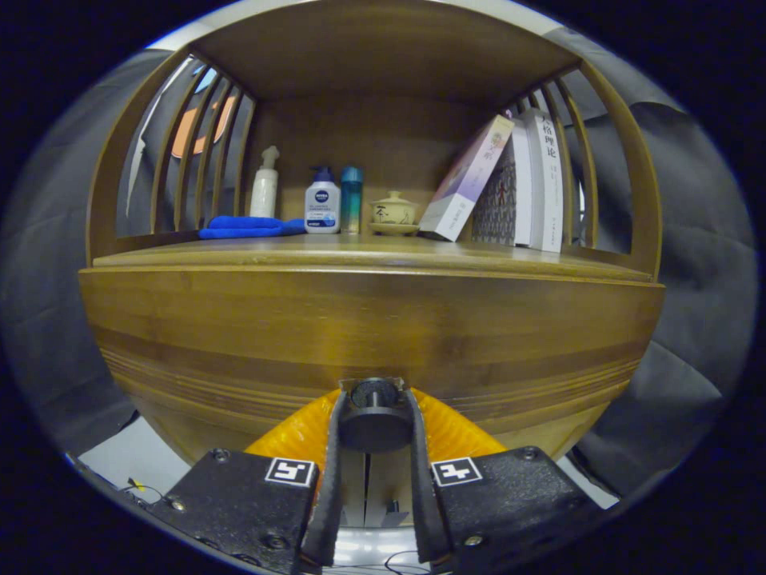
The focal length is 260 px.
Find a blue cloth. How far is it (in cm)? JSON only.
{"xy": [229, 226], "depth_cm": 36.1}
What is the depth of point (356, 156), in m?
0.453
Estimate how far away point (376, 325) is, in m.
0.137
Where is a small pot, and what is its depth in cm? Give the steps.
Location: (392, 209)
Edge pixels: (372, 207), (416, 207)
Span in pixels = 416 - 372 = 44 px
Real span ≈ 7.9 cm
Distance = focal length * real span / span in pixels = 260 * 7.9 / 44 = 46.7 cm
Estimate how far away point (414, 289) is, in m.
0.132
